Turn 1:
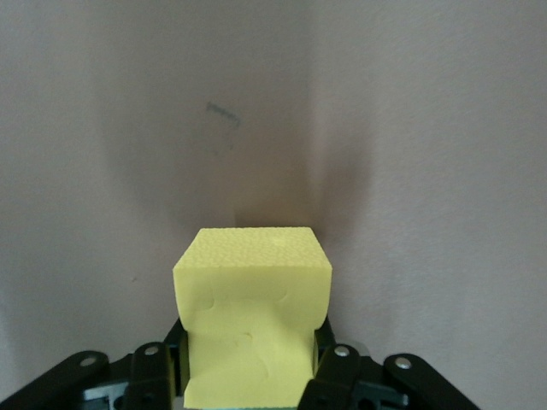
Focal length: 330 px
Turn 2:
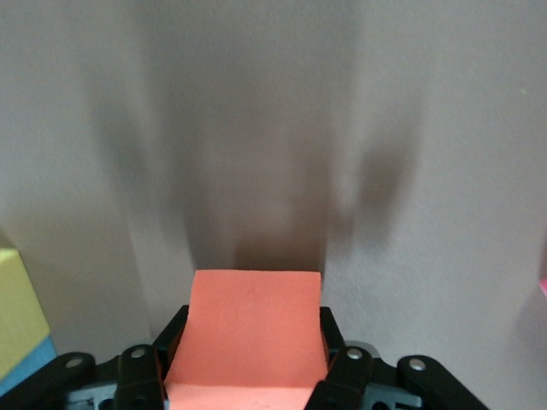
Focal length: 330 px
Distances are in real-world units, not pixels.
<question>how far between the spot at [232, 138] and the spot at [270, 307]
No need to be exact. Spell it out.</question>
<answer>three inches</answer>
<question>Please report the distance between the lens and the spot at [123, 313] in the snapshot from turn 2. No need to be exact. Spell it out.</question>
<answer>eight inches</answer>
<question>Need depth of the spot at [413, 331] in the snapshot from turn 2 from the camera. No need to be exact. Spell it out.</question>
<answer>seven inches</answer>
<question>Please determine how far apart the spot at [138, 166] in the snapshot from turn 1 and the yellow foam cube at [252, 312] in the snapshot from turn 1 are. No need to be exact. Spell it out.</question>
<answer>four inches</answer>
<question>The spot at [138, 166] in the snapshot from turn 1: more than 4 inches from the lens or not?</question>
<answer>yes</answer>
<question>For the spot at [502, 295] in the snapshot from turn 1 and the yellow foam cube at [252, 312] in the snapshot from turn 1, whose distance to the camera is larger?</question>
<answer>the spot at [502, 295] in the snapshot from turn 1</answer>
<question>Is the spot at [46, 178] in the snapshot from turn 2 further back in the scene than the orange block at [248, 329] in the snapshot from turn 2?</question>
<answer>yes</answer>
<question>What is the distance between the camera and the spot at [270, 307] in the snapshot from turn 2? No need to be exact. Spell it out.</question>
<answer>six inches</answer>
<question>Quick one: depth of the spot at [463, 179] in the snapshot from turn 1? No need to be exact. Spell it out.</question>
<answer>six inches</answer>
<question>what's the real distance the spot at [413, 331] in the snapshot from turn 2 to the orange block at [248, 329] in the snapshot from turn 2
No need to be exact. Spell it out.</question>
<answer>four inches</answer>
